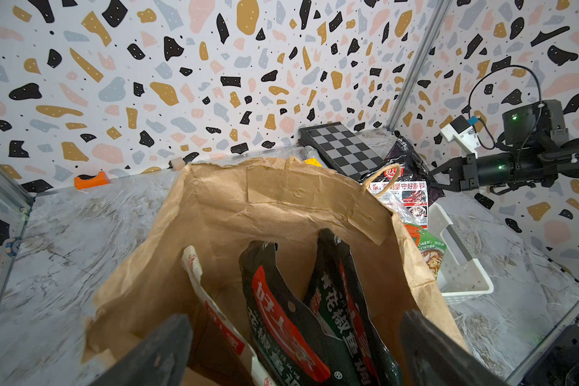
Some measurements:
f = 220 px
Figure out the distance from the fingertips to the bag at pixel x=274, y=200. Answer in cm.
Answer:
14.6 cm
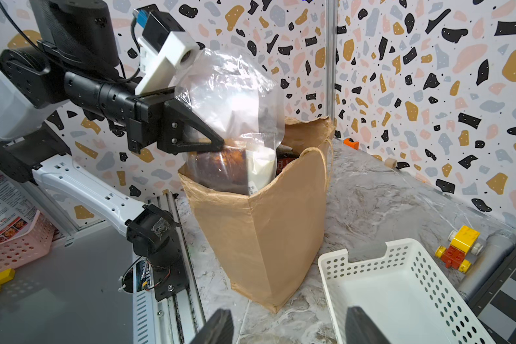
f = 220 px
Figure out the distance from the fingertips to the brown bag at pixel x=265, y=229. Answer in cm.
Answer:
23.2 cm
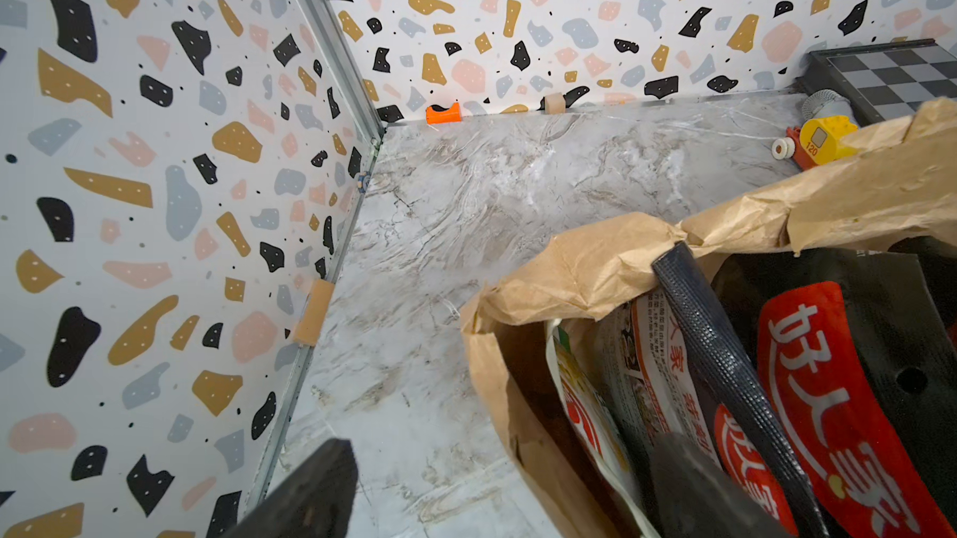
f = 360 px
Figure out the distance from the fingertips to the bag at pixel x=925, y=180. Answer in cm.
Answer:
17.5 cm
